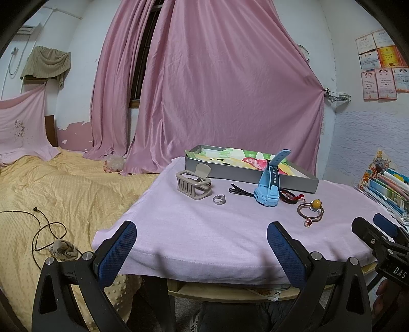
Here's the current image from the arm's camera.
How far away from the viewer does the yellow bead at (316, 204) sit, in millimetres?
241 millimetres.
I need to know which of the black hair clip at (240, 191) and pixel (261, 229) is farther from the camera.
The black hair clip at (240, 191).
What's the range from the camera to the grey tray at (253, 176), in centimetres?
33.4 centimetres.
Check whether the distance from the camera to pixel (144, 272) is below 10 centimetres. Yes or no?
No.
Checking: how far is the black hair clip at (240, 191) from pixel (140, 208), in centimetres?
18.1 centimetres.
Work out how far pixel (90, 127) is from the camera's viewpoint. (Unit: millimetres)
1399 millimetres.
